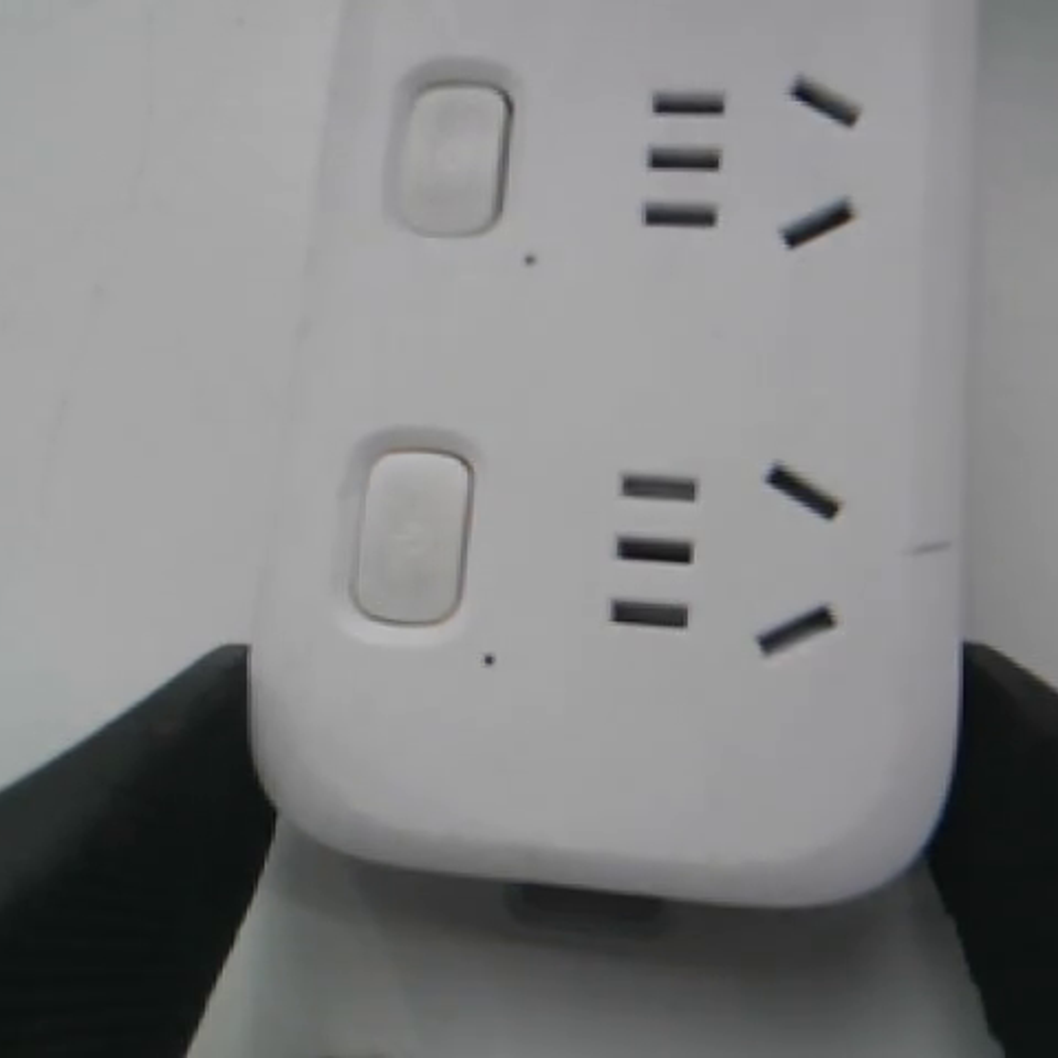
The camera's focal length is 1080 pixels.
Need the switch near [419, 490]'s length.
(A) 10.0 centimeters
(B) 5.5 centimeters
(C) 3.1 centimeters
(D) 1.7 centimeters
(D)
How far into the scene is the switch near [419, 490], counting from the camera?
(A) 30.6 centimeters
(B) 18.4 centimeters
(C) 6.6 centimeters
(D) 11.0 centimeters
(D)
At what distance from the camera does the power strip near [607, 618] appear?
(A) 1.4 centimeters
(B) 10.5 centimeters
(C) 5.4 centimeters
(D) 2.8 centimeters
(B)
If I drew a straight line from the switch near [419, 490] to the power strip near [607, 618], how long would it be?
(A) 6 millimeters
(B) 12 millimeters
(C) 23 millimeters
(C)
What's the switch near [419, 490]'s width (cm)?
1.1 centimeters
